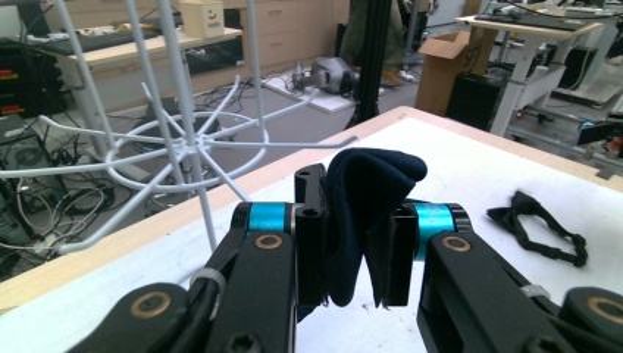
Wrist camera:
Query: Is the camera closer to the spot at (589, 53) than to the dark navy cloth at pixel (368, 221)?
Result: No
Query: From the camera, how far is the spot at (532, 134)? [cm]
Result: ~215.9 cm
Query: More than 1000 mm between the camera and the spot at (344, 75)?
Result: Yes
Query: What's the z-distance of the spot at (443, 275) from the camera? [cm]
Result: ~6.5 cm
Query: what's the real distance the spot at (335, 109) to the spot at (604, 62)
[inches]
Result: ~101.3 in
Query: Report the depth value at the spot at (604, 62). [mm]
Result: ~2855 mm
